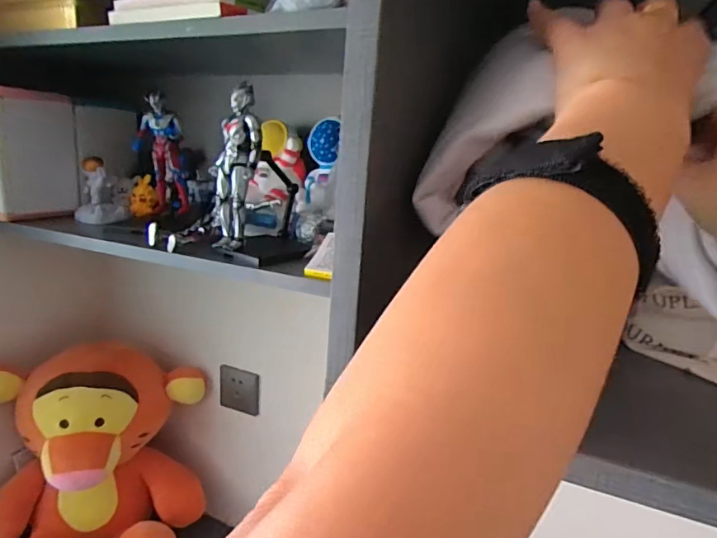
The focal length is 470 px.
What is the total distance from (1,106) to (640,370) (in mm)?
763

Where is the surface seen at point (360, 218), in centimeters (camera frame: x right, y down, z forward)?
(0.0, -2.7, 24.9)

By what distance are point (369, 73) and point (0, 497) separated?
86.6cm

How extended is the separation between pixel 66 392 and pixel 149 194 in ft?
1.08

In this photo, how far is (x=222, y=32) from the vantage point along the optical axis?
0.46 m

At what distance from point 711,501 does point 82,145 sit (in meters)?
0.80

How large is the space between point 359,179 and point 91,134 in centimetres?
63.8

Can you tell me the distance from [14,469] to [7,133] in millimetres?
551

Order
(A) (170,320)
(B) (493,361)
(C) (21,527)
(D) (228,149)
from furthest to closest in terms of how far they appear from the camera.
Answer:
(A) (170,320) > (C) (21,527) > (D) (228,149) > (B) (493,361)

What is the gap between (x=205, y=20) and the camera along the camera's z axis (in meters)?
0.47

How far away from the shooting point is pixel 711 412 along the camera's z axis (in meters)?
0.35

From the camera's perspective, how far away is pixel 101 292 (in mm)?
1004

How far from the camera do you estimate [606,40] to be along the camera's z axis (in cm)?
24.0

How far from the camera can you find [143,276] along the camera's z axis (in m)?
1.09

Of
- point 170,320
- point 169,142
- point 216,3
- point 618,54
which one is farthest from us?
point 170,320

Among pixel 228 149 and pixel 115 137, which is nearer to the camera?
pixel 228 149

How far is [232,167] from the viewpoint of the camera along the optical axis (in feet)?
1.71

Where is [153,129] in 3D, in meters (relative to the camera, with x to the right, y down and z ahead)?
(-0.285, -0.194, 0.645)

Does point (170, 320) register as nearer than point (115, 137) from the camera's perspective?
No

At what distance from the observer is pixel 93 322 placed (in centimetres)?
100.4

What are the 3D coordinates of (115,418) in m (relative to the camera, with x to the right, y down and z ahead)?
(-0.396, 0.243, 0.750)

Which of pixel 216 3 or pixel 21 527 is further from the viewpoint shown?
pixel 21 527

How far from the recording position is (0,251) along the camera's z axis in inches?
31.21
